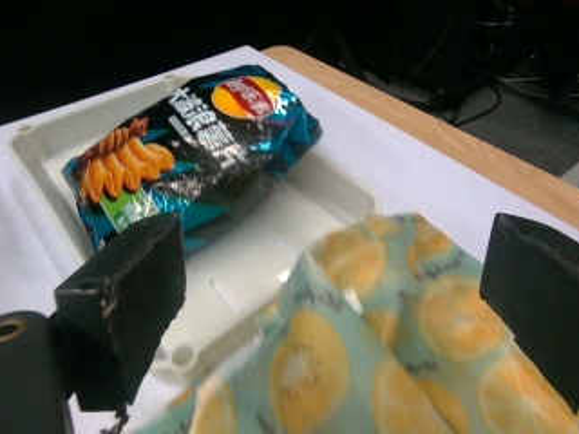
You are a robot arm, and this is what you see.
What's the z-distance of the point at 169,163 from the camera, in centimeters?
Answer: Its depth is about 28.9 centimeters.
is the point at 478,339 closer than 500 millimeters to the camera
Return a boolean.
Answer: True
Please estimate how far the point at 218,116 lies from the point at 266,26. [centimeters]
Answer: I get 122.6 centimeters.
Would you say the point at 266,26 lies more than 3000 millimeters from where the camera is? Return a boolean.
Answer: False
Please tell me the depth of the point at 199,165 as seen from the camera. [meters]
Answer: 0.287 meters or so.
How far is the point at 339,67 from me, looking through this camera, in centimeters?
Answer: Approximately 159.2 centimeters.
